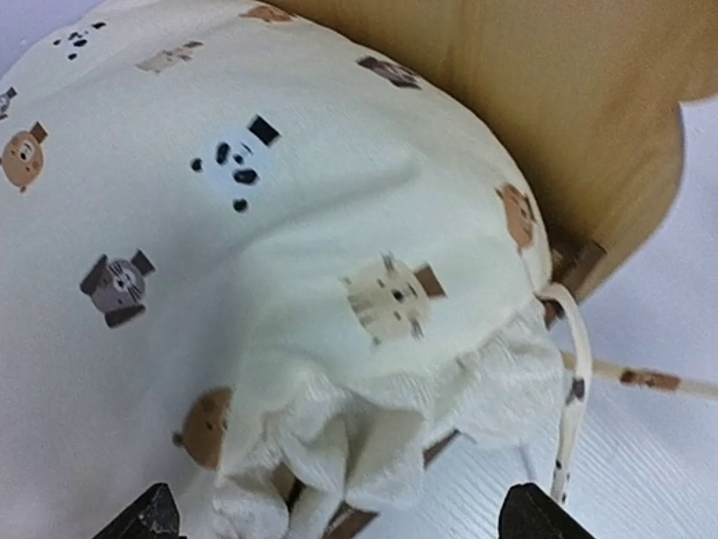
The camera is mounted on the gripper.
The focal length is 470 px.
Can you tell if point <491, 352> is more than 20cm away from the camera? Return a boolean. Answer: False
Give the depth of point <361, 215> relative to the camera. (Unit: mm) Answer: Estimated at 146mm.
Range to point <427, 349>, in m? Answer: Around 0.145m.
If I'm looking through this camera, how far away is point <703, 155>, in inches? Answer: Depth: 13.6in.
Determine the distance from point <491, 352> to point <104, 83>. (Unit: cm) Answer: approx 20.5cm
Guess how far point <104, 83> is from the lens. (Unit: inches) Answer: Looks like 7.4in.
